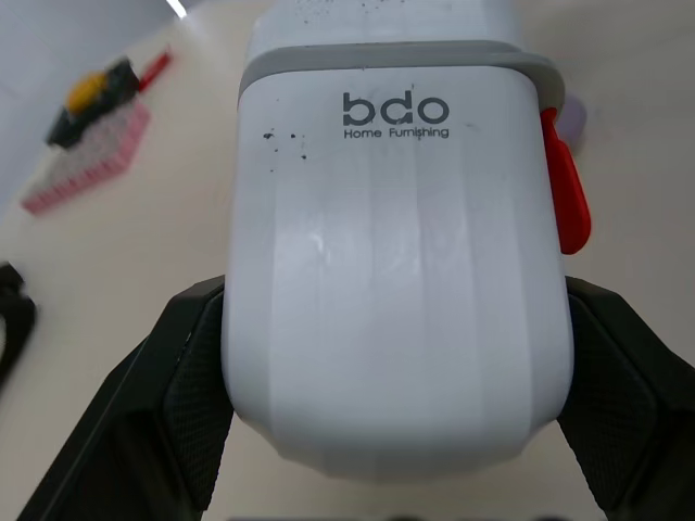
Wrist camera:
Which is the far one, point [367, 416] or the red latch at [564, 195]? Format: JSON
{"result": "red latch at [564, 195]"}
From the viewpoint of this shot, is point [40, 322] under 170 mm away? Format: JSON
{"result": false}
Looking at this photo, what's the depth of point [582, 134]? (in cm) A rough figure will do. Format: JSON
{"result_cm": 18}
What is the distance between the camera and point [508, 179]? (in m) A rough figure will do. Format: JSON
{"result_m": 0.07}
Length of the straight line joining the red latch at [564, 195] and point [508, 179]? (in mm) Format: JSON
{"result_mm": 25}
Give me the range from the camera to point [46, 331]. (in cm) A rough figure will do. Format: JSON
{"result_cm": 32}
